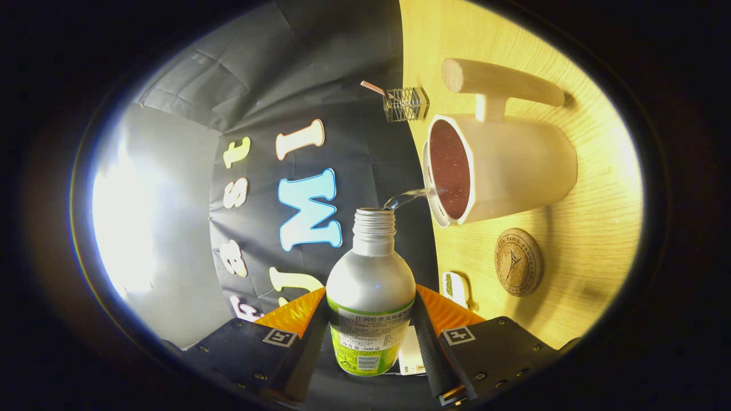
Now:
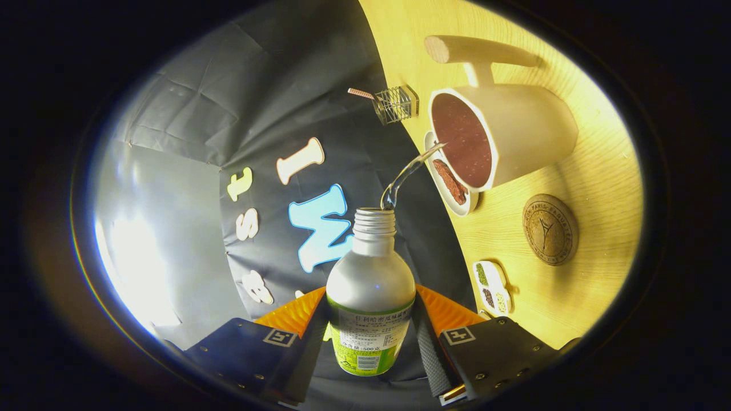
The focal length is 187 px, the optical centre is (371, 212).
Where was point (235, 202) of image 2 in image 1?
[228, 169]
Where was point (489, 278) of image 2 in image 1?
[454, 290]
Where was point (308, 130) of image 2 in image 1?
[314, 111]
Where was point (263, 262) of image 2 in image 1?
[244, 234]
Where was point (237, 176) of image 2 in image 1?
[236, 144]
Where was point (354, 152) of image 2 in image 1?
[354, 141]
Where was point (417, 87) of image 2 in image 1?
[431, 92]
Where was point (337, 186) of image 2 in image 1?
[330, 171]
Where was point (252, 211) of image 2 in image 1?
[243, 181]
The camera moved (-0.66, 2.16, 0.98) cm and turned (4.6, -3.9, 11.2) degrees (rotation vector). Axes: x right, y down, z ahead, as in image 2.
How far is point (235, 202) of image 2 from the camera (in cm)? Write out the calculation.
Match in image 1: (228, 169)
Lens distortion: too large to triangulate
Estimated depth: about 87.9 cm
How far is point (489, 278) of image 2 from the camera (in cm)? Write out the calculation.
Match in image 1: (454, 290)
Lens distortion: too large to triangulate
Estimated depth: about 31.3 cm
